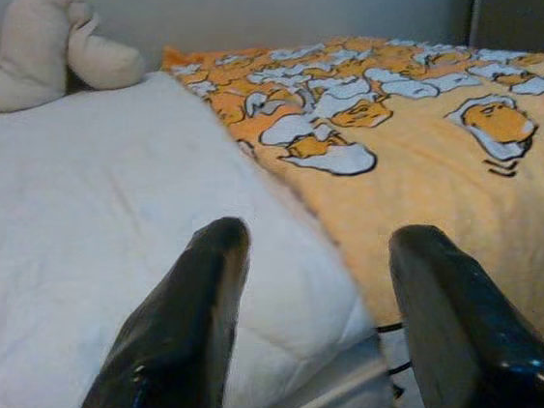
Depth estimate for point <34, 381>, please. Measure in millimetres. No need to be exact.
About 324 mm.

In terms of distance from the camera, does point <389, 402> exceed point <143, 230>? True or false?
False.

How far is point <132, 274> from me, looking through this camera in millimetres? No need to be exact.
About 422 mm.

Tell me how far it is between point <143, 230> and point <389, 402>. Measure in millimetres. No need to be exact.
About 344 mm.

